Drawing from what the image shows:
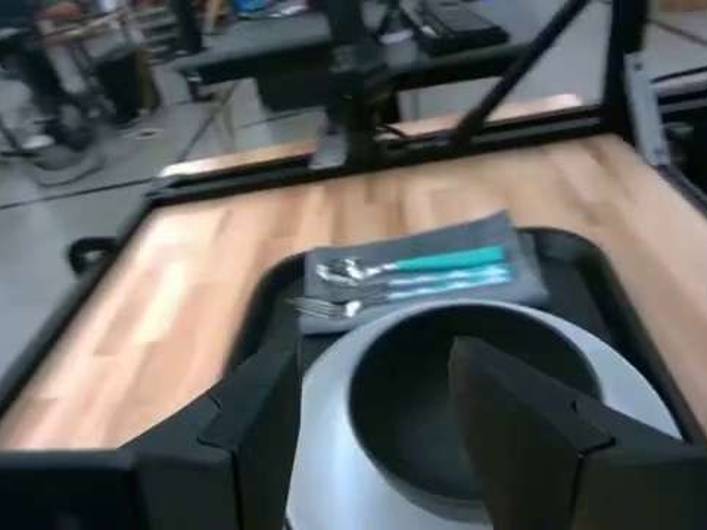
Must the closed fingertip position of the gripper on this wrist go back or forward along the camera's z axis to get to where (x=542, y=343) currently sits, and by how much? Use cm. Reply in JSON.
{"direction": "forward", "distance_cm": 21.7}

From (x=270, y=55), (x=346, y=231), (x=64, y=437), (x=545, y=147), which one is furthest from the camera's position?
(x=270, y=55)

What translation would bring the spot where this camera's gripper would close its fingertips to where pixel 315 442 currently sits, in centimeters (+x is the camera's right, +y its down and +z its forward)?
(-3.4, 11.6, 25.2)

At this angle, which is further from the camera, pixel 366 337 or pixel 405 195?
pixel 405 195

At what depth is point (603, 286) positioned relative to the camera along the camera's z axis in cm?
43.5

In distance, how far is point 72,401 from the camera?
1.517 ft

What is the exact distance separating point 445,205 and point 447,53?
0.481m

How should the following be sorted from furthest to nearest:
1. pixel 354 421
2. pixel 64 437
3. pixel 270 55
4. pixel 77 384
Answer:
pixel 270 55 > pixel 77 384 > pixel 64 437 > pixel 354 421

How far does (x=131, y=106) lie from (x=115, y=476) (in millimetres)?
4573

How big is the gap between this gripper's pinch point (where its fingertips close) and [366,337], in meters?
0.325

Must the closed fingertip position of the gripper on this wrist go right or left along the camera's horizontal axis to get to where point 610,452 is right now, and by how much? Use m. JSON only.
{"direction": "right", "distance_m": 0.026}

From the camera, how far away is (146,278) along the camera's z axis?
0.617m

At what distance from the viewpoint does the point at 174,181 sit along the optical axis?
2.681ft

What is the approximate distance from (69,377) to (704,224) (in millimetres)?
677

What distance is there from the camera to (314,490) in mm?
328

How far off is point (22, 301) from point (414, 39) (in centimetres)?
233.2

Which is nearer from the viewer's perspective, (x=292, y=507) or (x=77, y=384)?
(x=292, y=507)

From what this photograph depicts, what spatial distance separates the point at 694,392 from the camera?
34.9 cm

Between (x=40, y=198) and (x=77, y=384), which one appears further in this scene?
(x=40, y=198)

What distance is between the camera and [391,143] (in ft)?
2.455

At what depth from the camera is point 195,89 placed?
106.6cm

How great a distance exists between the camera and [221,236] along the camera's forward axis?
2.193ft

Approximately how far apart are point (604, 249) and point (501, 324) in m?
0.216

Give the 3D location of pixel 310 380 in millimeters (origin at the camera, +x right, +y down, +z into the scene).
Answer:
(-37, 96, 394)

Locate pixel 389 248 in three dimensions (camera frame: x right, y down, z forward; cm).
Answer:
(3.9, -1.9, 52.8)

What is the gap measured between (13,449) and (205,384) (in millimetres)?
186

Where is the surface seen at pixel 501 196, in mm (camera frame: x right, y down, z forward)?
(186, -86, 610)
